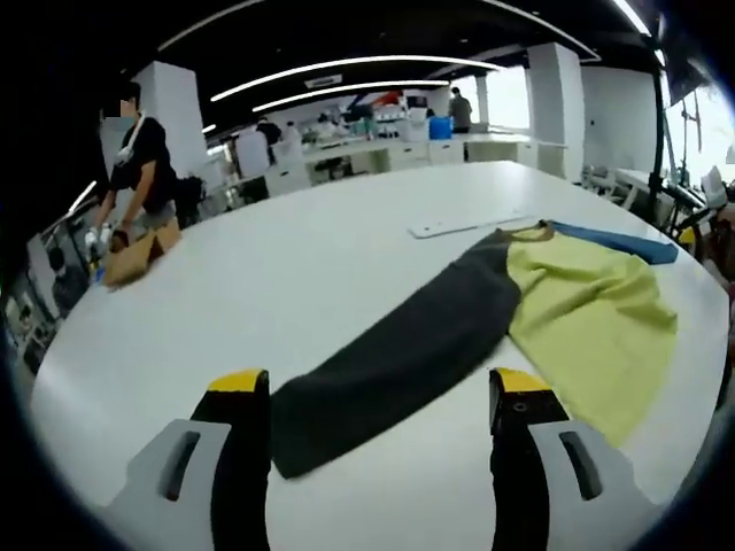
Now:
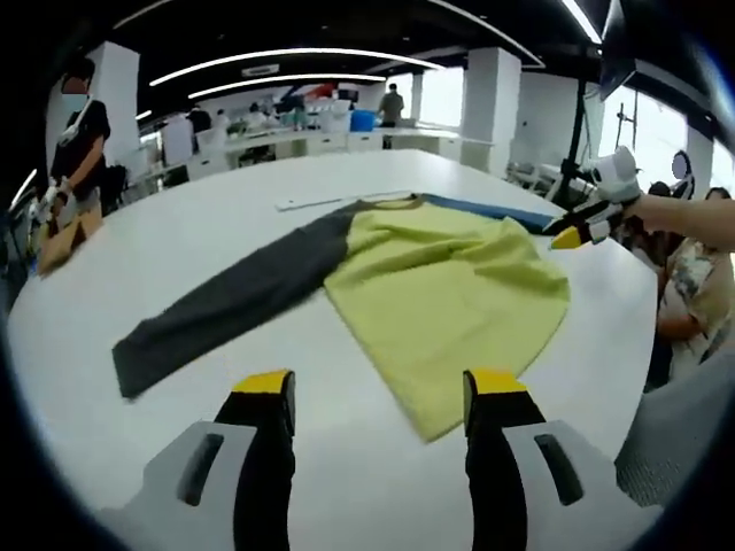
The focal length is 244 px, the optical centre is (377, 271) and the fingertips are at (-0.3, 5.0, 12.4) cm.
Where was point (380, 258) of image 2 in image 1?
[551, 303]
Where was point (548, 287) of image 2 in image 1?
[665, 323]
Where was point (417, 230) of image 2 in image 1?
[567, 268]
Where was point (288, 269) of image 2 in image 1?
[469, 316]
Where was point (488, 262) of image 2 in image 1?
[625, 300]
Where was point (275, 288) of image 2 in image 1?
[466, 338]
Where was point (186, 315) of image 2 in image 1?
[357, 376]
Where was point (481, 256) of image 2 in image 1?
[619, 295]
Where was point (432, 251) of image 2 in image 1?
[585, 292]
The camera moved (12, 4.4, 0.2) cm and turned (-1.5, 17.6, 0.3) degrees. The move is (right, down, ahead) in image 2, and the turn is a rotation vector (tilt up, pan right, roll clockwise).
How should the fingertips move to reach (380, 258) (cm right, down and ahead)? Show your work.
In image 1: (551, 303)
Lens distortion: too large to triangulate
Depth ≈ 28.5 cm
Right of the camera = (x - centre x) × depth / focal length = (380 - 377) × 28.5 / 244 = 0.4 cm
Down from the camera = (y - centre y) × depth / focal length = (258 - 271) × 28.5 / 244 = -1.5 cm
Offset = (right, down, depth) - fingertips = (0.4, -1.5, 28.5) - (-0.3, 5.0, 12.4) = (0.7, -6.5, 16.1) cm
Between the fingers? no
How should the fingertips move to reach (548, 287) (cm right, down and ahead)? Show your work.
In image 1: (665, 323)
Lens distortion: too large to triangulate
Depth ≈ 24.3 cm
Right of the camera ≈ 20.7 cm
Down from the camera ≈ 1.9 cm
Offset = (right, down, depth) - fingertips = (20.7, 1.9, 24.3) - (-0.3, 5.0, 12.4) = (21.0, -3.1, 11.9) cm
Between the fingers? no
